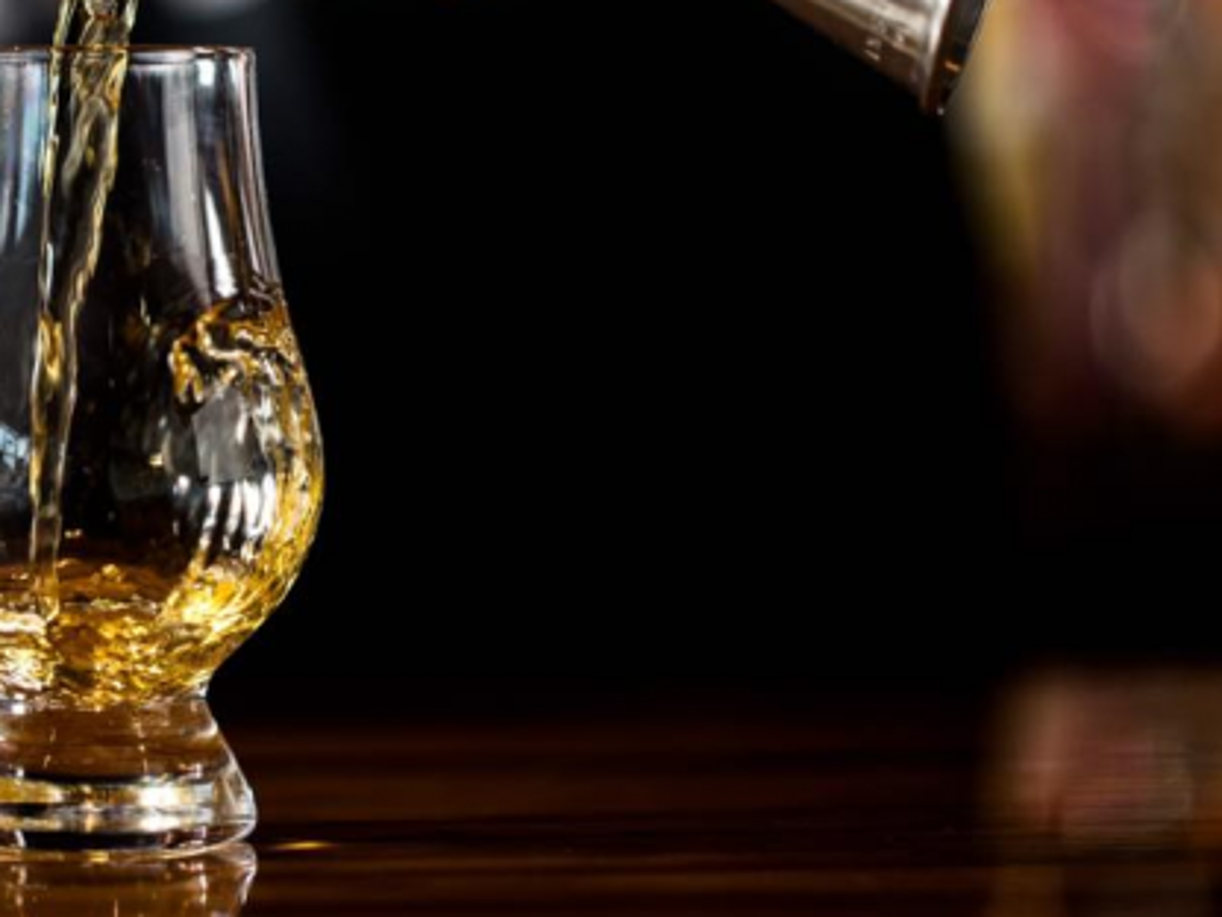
[request] Please determine how far apart the pouring stream of whiskey @ [83, 157] and the whiskey glass @ [124, 459] are.
[reply] 4.5 cm
[request] Depth to the glass foot, please.
[reply] 57.3 cm
